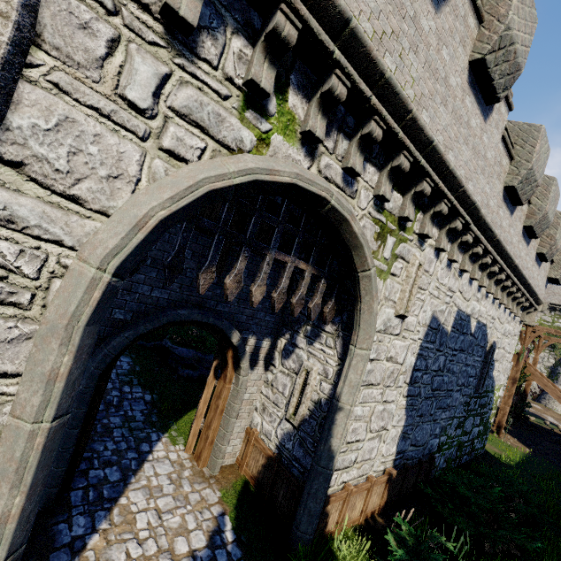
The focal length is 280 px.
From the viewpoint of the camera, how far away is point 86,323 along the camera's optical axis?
2.68 meters

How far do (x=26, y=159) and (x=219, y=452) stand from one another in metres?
7.14

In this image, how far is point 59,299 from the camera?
261 centimetres

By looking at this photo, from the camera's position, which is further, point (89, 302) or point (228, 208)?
point (228, 208)

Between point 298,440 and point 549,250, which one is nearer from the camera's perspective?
point 298,440

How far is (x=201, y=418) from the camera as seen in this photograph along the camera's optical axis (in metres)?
7.53

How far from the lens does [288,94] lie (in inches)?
150

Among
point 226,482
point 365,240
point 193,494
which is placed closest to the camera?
point 365,240

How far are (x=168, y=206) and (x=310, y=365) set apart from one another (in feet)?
16.8

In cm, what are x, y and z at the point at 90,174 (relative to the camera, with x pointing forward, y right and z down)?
(268, -179, -100)

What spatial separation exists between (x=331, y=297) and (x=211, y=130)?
4.04 m

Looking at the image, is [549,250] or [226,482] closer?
[226,482]

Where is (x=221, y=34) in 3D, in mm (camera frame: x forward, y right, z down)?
(3159, -656, -2752)

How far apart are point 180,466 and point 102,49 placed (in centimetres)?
808

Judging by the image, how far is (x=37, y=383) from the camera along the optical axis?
101 inches

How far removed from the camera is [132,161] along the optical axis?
113 inches

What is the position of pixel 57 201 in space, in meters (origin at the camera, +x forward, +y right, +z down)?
(2.57, -2.01, -0.72)

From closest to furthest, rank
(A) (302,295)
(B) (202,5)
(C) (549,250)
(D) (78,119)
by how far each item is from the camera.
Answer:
1. (D) (78,119)
2. (B) (202,5)
3. (A) (302,295)
4. (C) (549,250)

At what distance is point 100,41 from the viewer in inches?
100

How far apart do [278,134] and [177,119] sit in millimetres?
1361

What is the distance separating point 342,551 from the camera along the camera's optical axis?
20.0 feet

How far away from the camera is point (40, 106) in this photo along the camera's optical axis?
2388 mm

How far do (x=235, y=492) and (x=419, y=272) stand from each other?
6.85m
